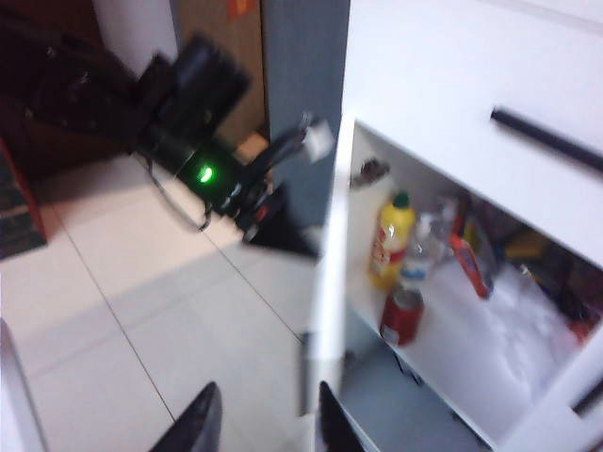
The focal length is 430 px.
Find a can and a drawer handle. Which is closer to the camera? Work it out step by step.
Can: at (402, 311), depth ~ 71.6 cm
Drawer handle: at (577, 151), depth ~ 36.1 cm
Compare the depths: 36.1 < 71.6
Answer: drawer handle
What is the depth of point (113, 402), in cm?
121.3
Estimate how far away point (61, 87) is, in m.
0.314
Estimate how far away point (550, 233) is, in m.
0.424
